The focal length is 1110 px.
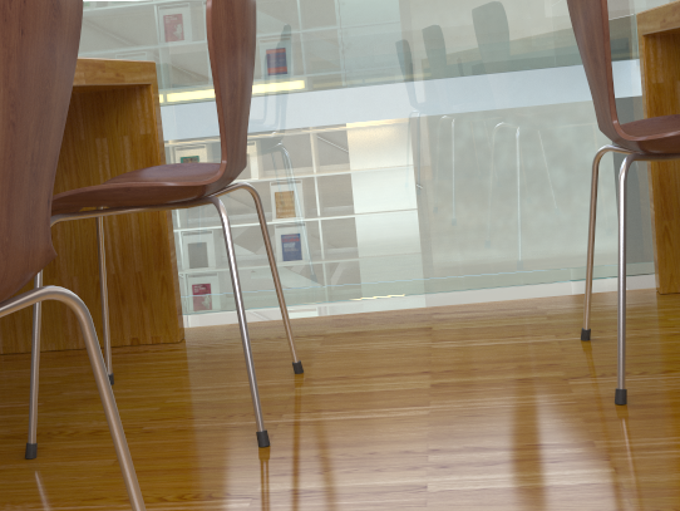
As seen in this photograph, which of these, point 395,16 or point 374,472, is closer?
point 374,472

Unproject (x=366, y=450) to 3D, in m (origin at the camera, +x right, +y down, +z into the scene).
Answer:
(0.04, 0.27, 1.60)

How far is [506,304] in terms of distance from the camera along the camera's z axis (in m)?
2.49

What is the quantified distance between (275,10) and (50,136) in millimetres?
1573

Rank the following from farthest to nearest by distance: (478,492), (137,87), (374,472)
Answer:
(137,87)
(374,472)
(478,492)

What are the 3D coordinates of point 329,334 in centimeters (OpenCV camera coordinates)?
(-2, 16, 235)

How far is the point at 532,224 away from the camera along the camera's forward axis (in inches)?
97.8

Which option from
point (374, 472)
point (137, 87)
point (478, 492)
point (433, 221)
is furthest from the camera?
point (433, 221)

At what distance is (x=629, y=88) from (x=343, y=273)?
2.44 ft

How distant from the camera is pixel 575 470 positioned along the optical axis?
1454mm

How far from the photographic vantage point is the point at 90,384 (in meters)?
2.10

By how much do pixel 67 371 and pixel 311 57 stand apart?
2.79ft

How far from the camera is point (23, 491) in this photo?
155 cm

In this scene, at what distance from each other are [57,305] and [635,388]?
4.10ft

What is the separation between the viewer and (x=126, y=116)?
2329 millimetres

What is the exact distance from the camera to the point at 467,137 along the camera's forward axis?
2.45 m

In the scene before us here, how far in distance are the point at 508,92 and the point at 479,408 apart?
3.03 ft

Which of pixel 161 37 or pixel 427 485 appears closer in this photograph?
pixel 427 485

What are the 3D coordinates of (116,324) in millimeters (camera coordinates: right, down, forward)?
(-485, 149, 2402)

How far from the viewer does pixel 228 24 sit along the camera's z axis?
164 cm

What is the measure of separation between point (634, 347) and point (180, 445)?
847 mm

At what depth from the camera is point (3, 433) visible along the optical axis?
1833mm

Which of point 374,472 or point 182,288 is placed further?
point 182,288
